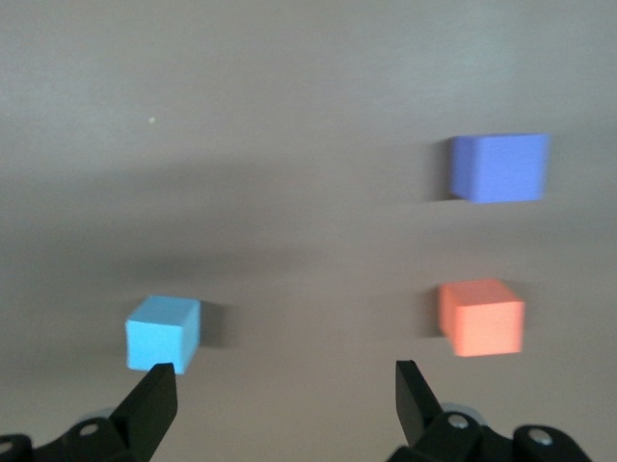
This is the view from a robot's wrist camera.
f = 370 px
Let's figure out how wide the purple block at column 498, row 166 is. In millimetres, please. Leave out the unit.
Answer:
60
The purple block at column 498, row 166 — how long is it? In millimetres, please. Leave out the unit.
Answer:
90
Which one is closer to the lens, the purple block at column 498, row 166 or the blue block at column 162, row 334, in this image?
Answer:
purple block
